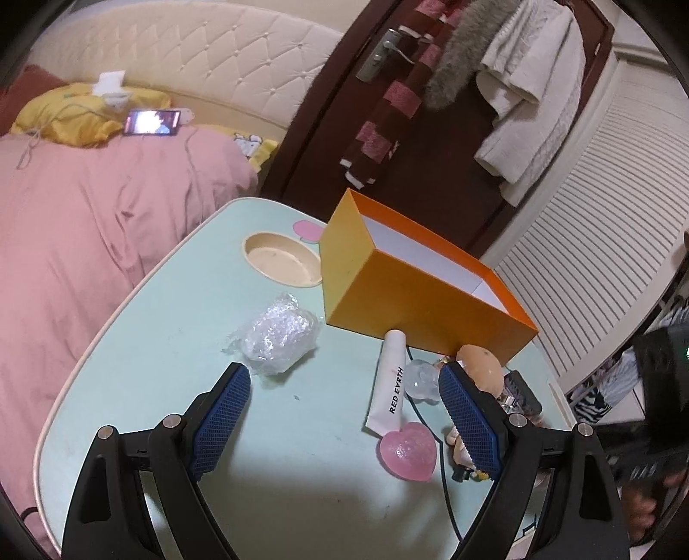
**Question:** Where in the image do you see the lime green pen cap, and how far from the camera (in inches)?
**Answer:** Not in view

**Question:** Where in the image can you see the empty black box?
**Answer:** Not in this picture

**Question:** Compared with point (x=254, y=146), is the pink heart closer to the camera? Write 1 for yes and 0 for no.
**Answer:** 1

**Question:** The white tube — depth? A rough figure will do.
**Answer:** 6 in

